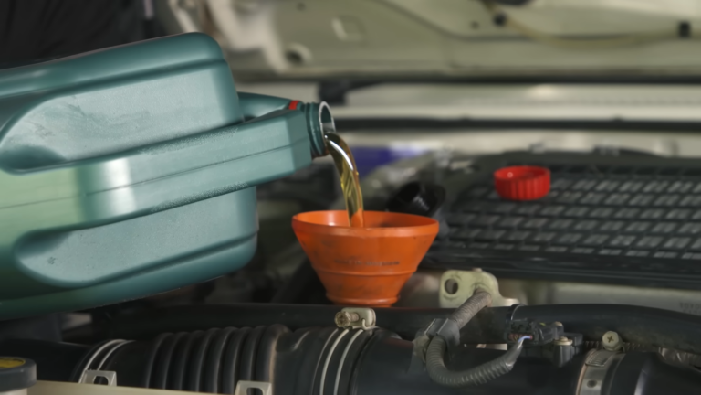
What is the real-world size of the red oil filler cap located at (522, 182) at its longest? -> 5.5 cm
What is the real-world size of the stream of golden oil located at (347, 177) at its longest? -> 8.0 cm
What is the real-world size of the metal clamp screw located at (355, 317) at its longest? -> 3.3 cm
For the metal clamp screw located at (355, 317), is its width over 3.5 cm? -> no
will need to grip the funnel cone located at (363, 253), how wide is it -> 9.8 cm
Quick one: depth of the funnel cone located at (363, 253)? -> 98.2 cm
